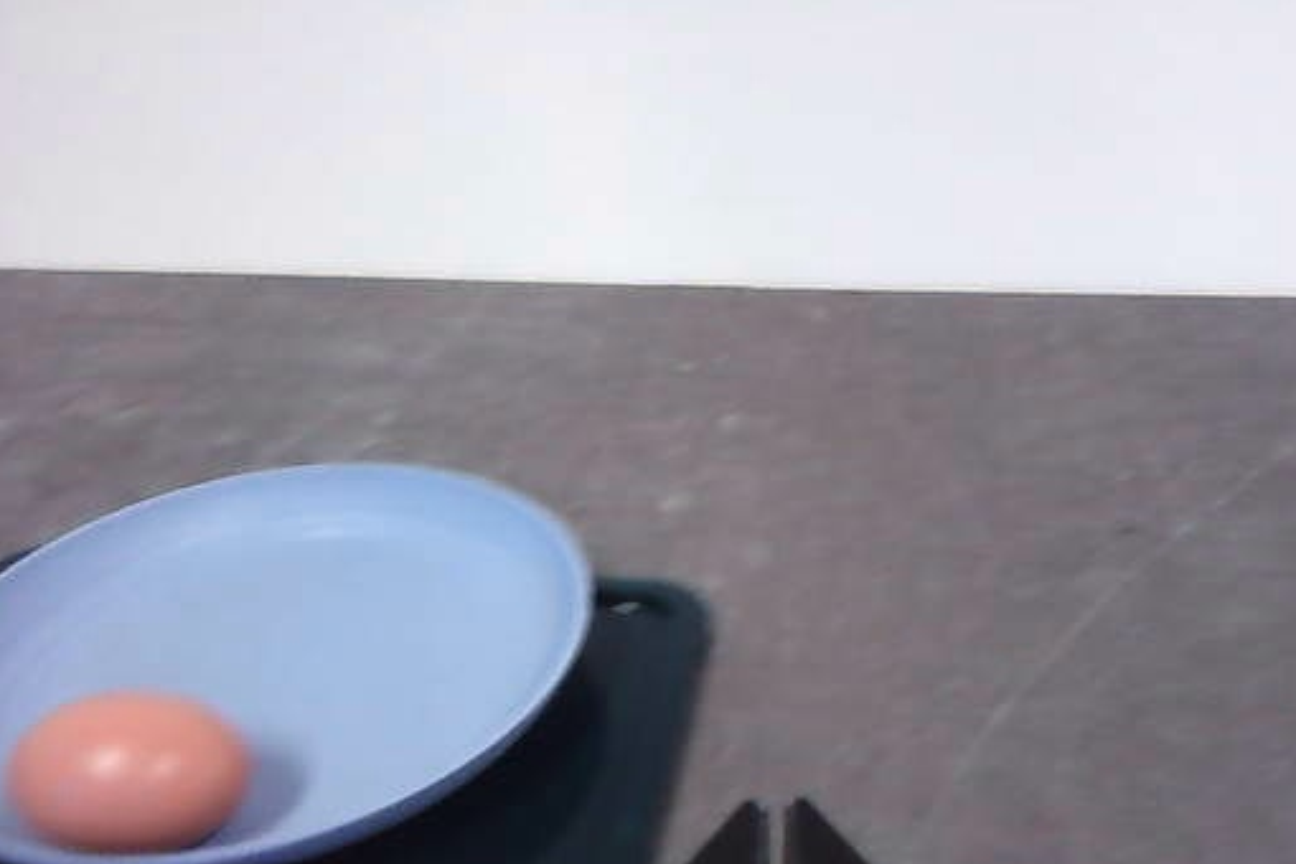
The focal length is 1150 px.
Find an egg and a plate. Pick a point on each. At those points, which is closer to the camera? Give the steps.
Egg: pixel (128, 771), depth: about 29.0 cm
Plate: pixel (372, 613), depth: about 40.1 cm
Depths: 29.0 < 40.1
Answer: egg
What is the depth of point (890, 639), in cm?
40.8
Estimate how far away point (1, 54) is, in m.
0.680
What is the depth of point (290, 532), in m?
0.430
